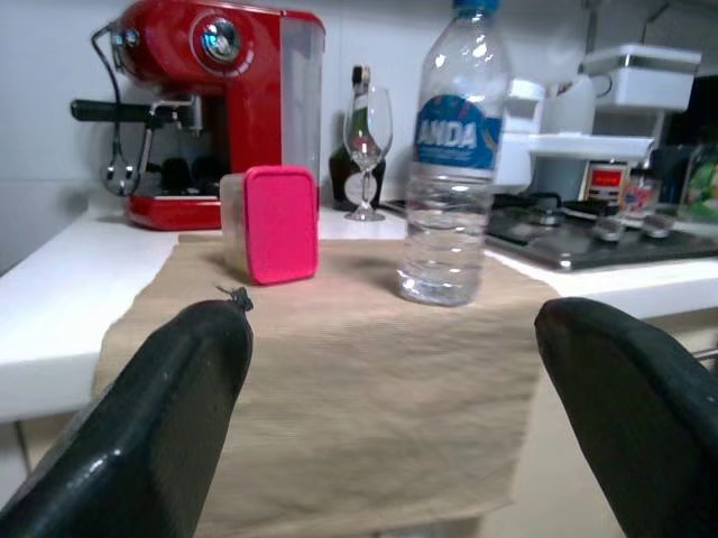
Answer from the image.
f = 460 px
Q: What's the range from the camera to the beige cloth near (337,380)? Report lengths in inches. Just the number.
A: 11.7
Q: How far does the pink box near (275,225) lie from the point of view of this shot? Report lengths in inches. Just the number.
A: 13.8
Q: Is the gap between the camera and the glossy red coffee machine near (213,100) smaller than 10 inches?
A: nope
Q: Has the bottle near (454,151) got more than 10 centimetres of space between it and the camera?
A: yep
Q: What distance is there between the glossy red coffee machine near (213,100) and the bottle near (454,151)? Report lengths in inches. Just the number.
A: 16.0
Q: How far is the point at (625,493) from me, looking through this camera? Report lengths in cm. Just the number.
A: 7.4
